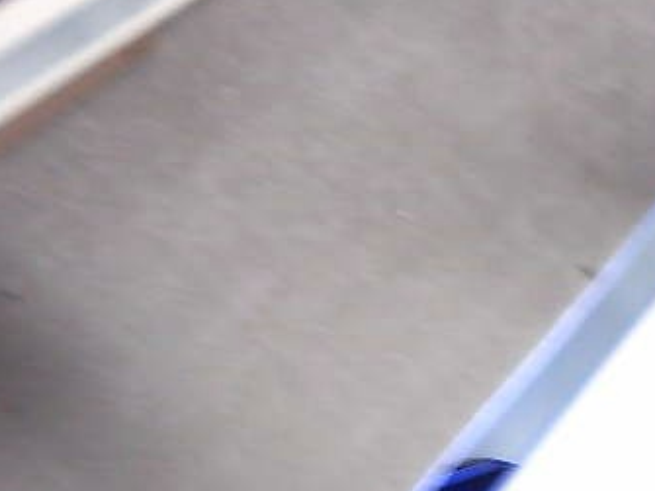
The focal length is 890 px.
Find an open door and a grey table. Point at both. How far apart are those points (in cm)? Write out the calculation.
Open door: pixel (36, 28), depth ≈ 37.4 cm
Grey table: pixel (231, 272), depth ≈ 40.9 cm
Difference in the image plane ≈ 12.5 cm
Depth difference = 40.9 − 37.4 = 3.5 cm
Straight-line distance = √(difference in the image plane² + depth difference²) = √(12.5² + 3.5²) = 13.0 cm
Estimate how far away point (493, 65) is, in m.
0.482
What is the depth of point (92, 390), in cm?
37.7
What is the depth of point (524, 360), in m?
0.429
